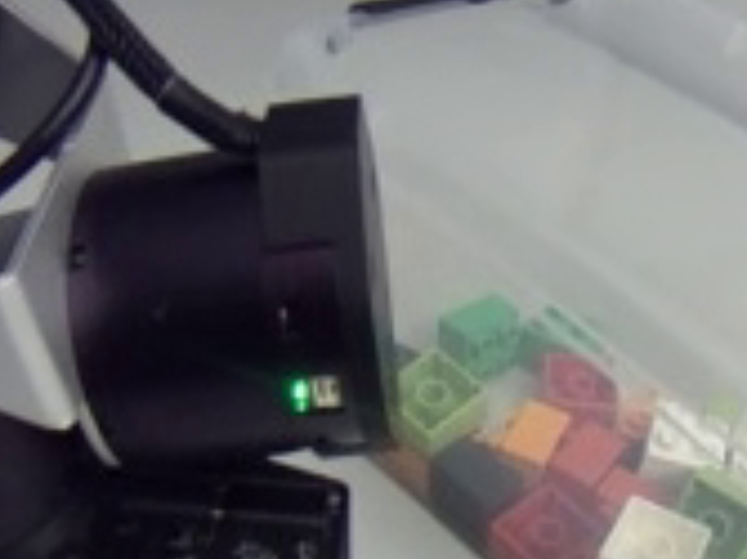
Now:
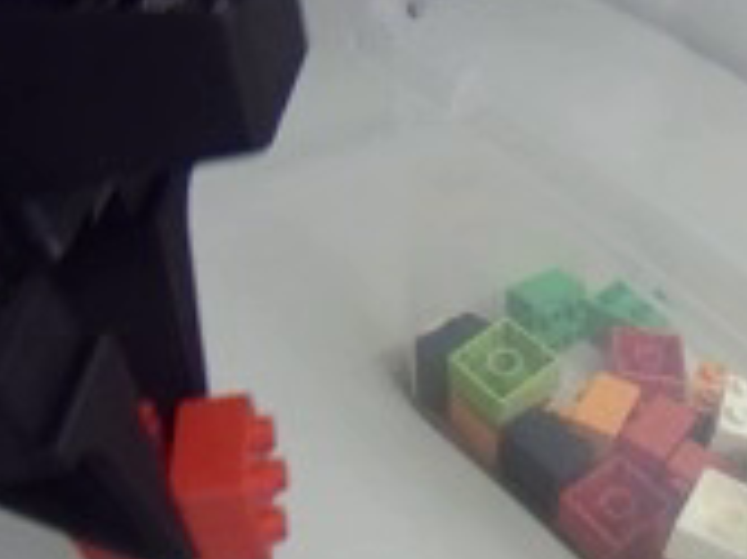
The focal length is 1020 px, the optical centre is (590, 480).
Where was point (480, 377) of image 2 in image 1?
[410, 409]
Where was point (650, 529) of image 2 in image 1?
[579, 557]
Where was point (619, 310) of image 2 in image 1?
[554, 335]
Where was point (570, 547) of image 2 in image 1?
out of view
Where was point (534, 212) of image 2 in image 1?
[455, 247]
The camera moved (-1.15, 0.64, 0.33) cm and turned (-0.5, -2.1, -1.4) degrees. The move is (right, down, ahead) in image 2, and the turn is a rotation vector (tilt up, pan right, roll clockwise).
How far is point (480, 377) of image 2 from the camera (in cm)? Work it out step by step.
Same point in image 1: (410, 409)
Lens distortion: small
Without the rotation = (410, 409) rotated by (0.5, 2.1, 1.4) degrees = (450, 397)
Shift in x = 450 − 480 = -30 px
Pixels from centre = 450 − 590 = -140 px
Depth = (focal length × move right − pixels from centre × move ahead) / shift = (1020 × (-1.15) − (-140) × 0.33) / (-30) = (-1173 − (-46.2)) / (-30) = -1126.8 / (-30) = 37.6 cm
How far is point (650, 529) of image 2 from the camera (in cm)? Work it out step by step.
Same point in image 1: (579, 557)
Lens distortion: small
Without the rotation = (579, 557) rotated by (0.5, 2.1, 1.4) degrees = (615, 548)
Shift in x = 615 − 650 = -35 px
Pixels from centre = 615 − 590 = 25 px
Depth = (focal length × move right − pixels from centre × move ahead) / shift = (1020 × (-1.15) − 25 × 0.33) / (-35) = (-1173 − 8.25) / (-35) = -1181.25 / (-35) = 33.8 cm
